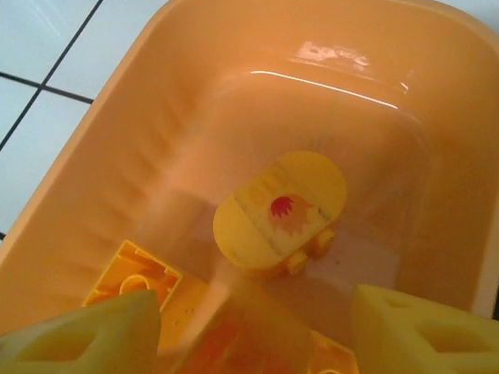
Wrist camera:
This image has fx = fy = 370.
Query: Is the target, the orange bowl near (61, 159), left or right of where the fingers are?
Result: left
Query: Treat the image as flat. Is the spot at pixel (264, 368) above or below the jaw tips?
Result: below
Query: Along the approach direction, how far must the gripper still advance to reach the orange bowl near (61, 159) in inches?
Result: 2.7
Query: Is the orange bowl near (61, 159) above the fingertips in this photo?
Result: yes
